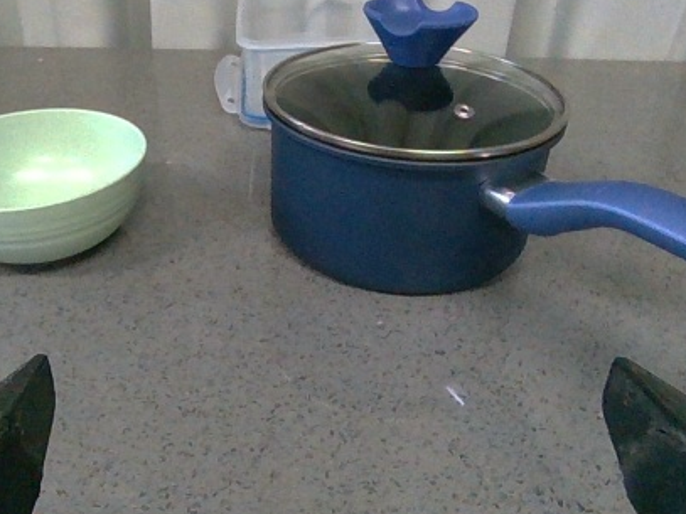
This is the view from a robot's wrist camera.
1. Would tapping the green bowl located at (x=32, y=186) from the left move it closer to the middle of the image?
yes
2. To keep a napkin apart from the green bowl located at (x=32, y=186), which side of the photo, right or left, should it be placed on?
right
